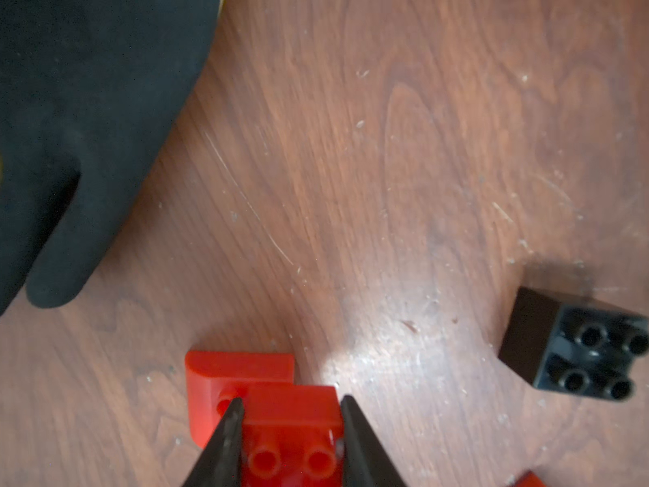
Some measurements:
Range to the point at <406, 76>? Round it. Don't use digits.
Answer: eleven centimetres
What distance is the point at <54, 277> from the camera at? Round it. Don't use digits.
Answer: nine centimetres
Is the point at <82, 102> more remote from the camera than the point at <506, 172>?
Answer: no
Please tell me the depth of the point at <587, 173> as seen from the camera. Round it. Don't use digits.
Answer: twelve centimetres
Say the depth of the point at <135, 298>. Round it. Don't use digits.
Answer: eleven centimetres
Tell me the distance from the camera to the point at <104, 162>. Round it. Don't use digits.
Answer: eight centimetres
